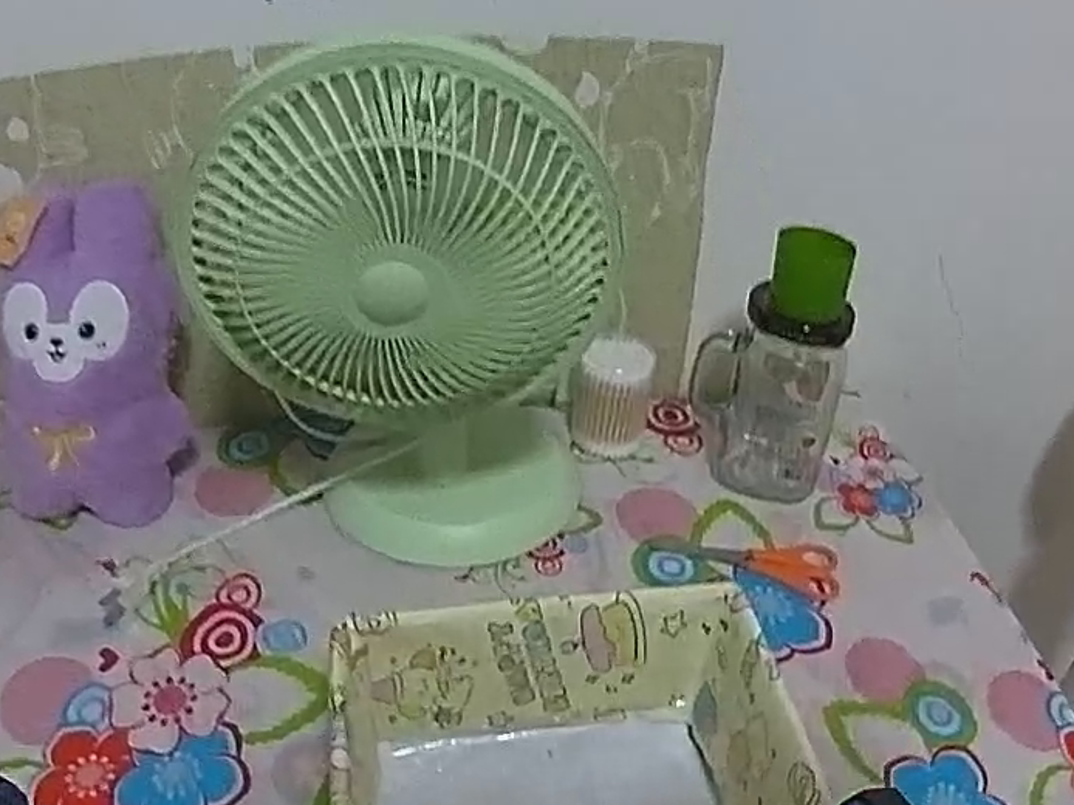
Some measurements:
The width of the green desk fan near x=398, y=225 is 21.7 cm.
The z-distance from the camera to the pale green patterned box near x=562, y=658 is 46.0 cm.
